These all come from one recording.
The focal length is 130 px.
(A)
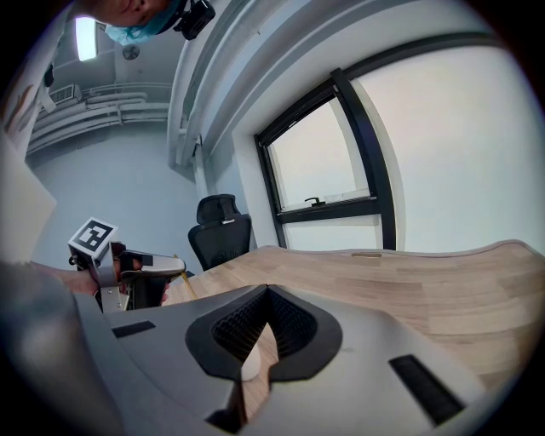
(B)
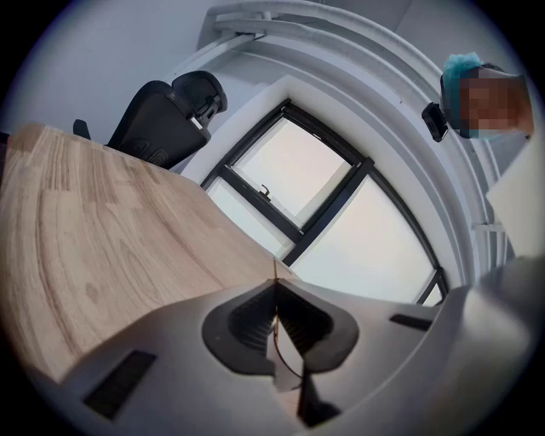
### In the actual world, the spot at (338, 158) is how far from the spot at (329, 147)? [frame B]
11.8 centimeters

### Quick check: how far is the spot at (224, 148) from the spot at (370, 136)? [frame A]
122.5 centimeters

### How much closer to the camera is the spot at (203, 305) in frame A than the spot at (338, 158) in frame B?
85.7 centimeters

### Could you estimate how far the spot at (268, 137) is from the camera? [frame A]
104.0 centimeters

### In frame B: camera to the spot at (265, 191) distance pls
94.3 centimeters

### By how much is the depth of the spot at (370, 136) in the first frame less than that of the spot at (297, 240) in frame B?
39.6 centimeters

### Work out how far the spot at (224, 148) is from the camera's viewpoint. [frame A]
116.3 centimeters

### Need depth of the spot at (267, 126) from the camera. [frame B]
90.9 centimeters

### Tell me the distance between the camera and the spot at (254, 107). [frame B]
72.0 centimeters

